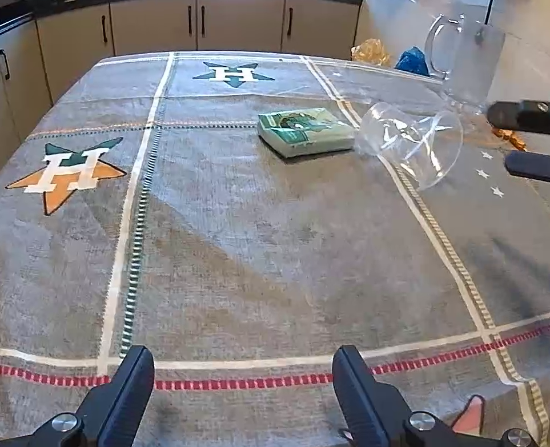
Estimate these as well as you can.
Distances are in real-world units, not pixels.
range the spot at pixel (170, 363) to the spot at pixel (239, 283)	6 centimetres
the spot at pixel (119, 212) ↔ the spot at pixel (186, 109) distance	17 centimetres
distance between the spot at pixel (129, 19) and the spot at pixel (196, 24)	29 centimetres
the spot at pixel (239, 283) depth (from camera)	18 centimetres
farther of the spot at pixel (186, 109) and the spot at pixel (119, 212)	the spot at pixel (186, 109)
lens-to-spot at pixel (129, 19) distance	122 centimetres
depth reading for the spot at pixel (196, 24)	130 centimetres
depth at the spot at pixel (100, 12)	116 centimetres
